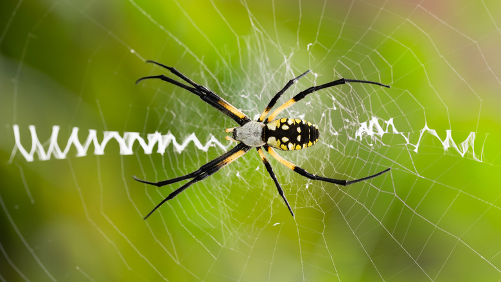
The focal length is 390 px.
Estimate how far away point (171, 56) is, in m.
0.097
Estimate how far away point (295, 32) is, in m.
0.098
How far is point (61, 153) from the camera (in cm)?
8.8
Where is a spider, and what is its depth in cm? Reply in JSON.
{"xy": [256, 134], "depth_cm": 10.6}
